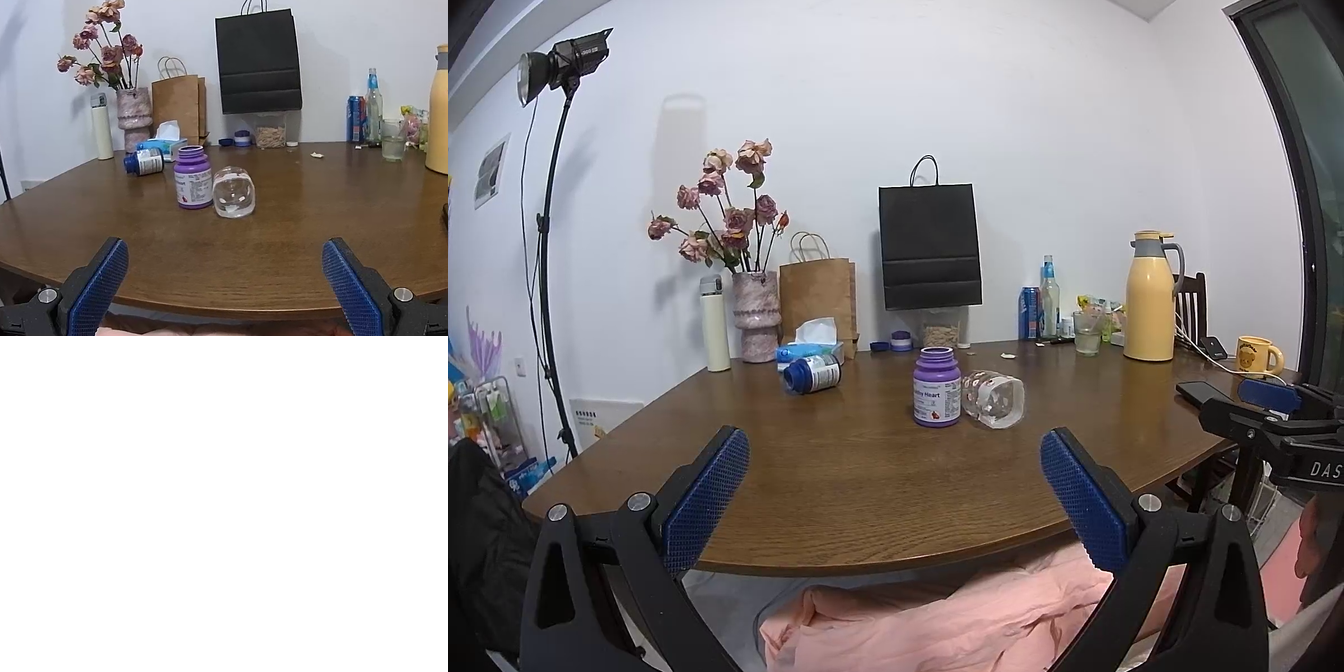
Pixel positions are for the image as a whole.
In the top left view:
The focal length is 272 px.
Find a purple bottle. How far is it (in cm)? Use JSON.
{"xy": [192, 183], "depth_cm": 44.0}
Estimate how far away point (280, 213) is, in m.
0.41
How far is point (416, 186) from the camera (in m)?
0.45
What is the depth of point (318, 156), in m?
0.73
